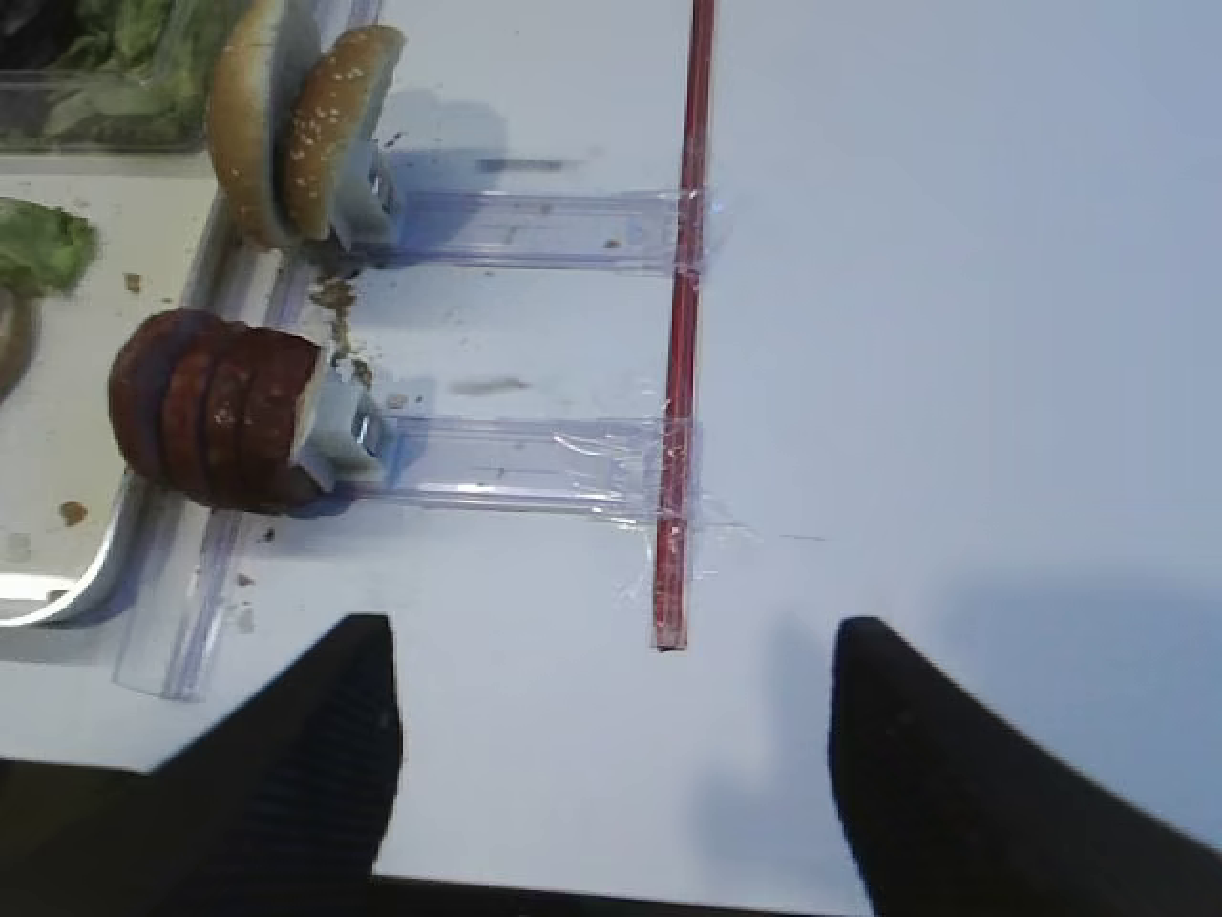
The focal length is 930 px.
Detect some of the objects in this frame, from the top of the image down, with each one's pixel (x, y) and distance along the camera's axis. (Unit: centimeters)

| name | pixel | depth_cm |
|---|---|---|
| sesame burger bun | [258, 75] | 31.0 |
| clear plastic container | [134, 75] | 39.0 |
| sesame burger bun | [340, 102] | 31.8 |
| clear plastic rail | [629, 232] | 39.3 |
| green lettuce leaf | [42, 251] | 39.2 |
| white tray | [62, 480] | 35.9 |
| red strip | [673, 530] | 33.5 |

